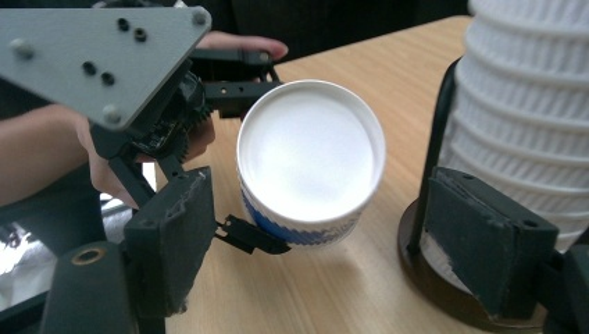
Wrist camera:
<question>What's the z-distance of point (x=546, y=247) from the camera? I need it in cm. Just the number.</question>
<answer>6.2</answer>
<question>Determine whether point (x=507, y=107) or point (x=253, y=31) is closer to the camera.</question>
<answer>point (x=507, y=107)</answer>
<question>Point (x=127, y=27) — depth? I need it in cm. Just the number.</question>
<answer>11.4</answer>
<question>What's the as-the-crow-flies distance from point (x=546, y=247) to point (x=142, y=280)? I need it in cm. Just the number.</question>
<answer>8.4</answer>
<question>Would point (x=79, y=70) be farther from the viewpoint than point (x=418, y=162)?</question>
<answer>Nope.</answer>
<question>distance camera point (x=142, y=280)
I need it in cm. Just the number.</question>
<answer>6.1</answer>
